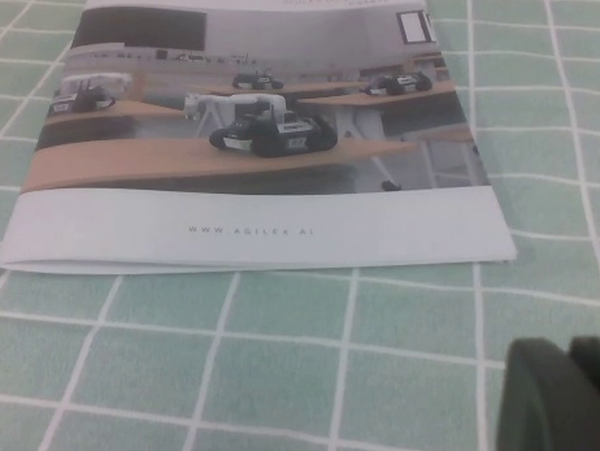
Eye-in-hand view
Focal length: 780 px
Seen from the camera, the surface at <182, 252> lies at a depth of 33 centimetres.
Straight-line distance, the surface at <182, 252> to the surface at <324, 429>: 10 centimetres.
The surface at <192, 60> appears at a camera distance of 46 centimetres.
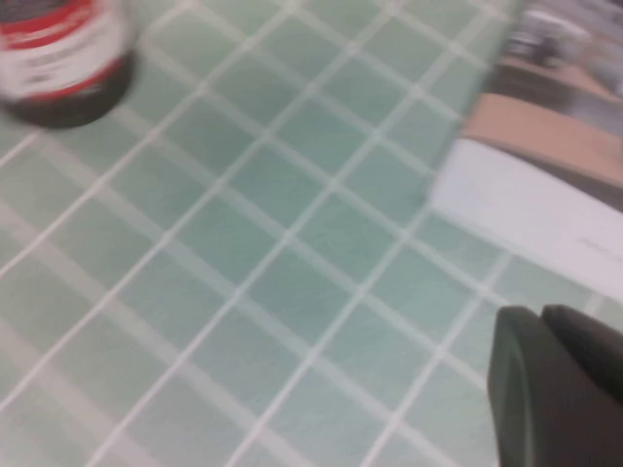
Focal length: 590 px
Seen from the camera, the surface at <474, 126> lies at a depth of 34 centimetres.
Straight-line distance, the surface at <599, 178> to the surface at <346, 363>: 18 centimetres.
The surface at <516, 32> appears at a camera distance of 37 centimetres.
